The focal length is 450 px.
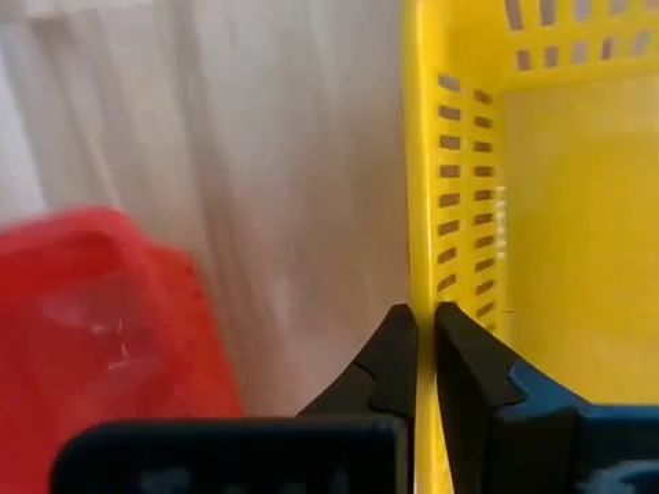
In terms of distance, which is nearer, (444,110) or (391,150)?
(444,110)

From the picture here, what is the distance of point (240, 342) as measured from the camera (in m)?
0.145

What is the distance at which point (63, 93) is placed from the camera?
13.7 cm

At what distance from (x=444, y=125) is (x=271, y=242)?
0.065 meters

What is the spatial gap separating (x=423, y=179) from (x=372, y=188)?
0.154 ft

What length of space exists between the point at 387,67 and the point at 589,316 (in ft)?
0.345

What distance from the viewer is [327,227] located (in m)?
0.140

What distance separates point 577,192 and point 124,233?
0.466 feet

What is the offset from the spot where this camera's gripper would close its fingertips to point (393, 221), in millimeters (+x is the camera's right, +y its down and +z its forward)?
(-2, -27, 32)

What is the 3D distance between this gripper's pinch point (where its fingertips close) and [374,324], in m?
0.038

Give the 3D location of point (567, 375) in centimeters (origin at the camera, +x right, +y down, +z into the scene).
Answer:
(8.2, 4.4, 14.5)

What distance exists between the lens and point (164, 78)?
0.445 ft

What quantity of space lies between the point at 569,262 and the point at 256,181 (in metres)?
0.105

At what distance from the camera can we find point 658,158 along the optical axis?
13.1 cm

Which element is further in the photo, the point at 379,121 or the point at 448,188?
the point at 379,121

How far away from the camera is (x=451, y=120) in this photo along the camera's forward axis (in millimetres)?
104

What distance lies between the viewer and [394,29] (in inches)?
5.21

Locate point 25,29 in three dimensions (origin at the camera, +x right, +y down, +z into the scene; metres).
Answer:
(-0.085, -0.061, 0.135)

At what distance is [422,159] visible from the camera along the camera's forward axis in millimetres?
92

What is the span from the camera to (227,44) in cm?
13.4

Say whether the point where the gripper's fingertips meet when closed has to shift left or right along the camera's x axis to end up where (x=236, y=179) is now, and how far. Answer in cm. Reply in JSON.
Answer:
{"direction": "left", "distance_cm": 5.0}

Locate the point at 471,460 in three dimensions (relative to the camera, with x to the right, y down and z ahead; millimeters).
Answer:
(22, 34, 67)

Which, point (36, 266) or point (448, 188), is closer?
point (448, 188)

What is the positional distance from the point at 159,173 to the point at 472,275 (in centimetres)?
9.7

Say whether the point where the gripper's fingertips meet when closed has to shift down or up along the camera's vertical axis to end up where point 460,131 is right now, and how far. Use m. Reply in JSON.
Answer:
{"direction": "up", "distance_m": 0.049}
